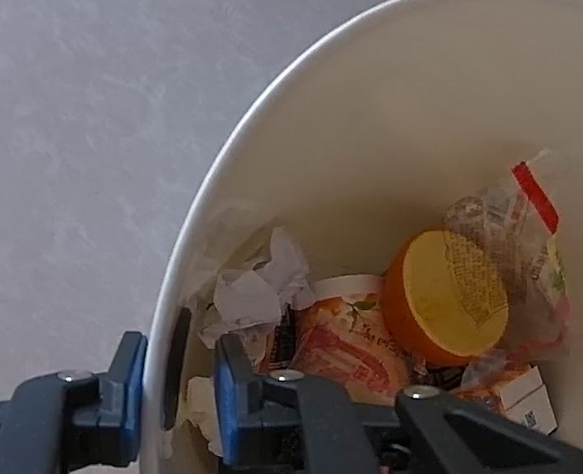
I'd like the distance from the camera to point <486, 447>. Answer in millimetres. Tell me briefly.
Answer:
The distance between the lens and point <486, 447> is 89 mm.
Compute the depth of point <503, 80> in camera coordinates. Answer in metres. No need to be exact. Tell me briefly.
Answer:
Point <503, 80> has a depth from the camera of 0.20 m.
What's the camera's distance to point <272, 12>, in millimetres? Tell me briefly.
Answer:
Point <272, 12> lies at roughly 439 mm from the camera.
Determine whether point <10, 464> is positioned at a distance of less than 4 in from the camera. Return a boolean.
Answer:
True
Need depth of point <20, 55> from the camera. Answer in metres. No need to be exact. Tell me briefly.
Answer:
From the lens, point <20, 55> is about 0.39 m away.
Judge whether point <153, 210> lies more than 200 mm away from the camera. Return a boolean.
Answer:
True
